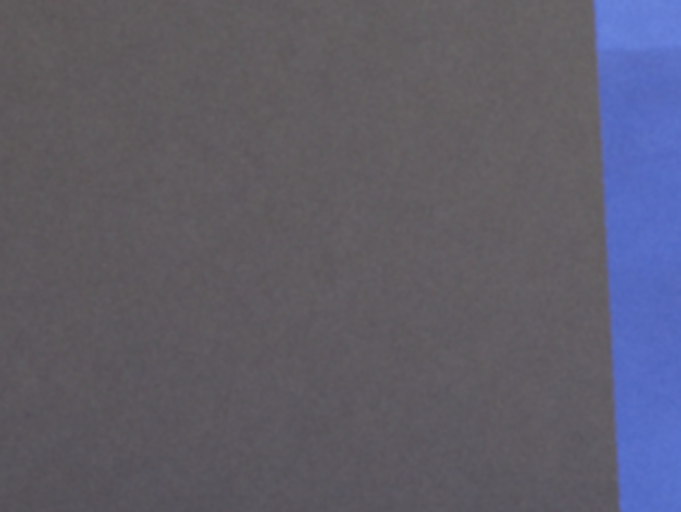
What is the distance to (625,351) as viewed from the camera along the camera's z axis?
0.453m

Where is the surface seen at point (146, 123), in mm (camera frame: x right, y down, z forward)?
(-40, -27, 276)

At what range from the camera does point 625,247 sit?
51.0 centimetres

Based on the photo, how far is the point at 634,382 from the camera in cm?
43.8

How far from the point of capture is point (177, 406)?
0.313 metres

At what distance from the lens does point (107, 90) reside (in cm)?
27.2

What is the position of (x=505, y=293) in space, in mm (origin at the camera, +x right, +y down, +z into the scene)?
(36, 8, 293)

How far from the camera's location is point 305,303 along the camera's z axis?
0.973ft

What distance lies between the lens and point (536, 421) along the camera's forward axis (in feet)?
1.019

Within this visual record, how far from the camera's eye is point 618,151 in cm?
57.8

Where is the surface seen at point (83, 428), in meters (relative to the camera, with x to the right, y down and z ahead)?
(-0.060, 0.040, 0.317)

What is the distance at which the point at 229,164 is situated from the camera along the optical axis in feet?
0.917
